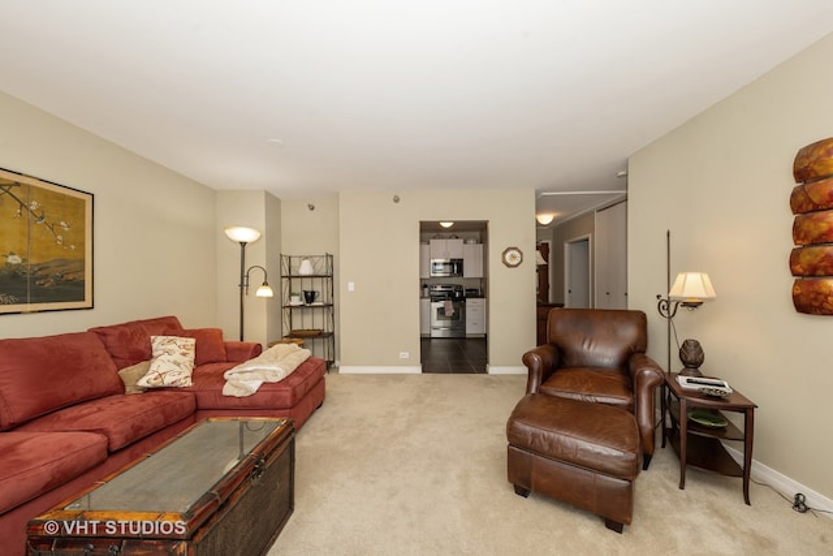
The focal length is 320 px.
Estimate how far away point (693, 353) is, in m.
2.188
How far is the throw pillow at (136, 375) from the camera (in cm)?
234.4
